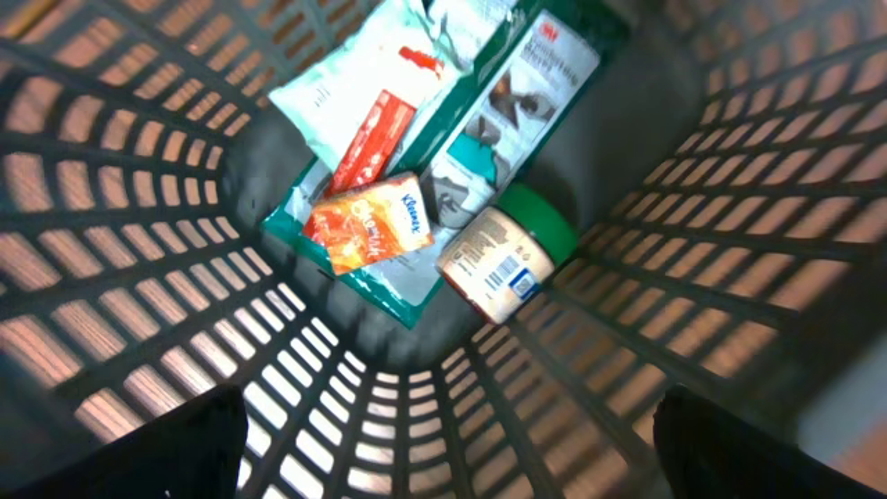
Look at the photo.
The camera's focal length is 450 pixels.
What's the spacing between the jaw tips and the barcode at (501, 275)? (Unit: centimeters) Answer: It's 20.2cm.
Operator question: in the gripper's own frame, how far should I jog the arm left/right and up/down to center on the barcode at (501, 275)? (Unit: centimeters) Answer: You'd move 3.5cm to the right and 7.2cm down.
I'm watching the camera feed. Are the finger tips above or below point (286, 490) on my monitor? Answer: In the picture, the finger tips are above point (286, 490).
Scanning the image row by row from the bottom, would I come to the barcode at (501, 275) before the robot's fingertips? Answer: No.
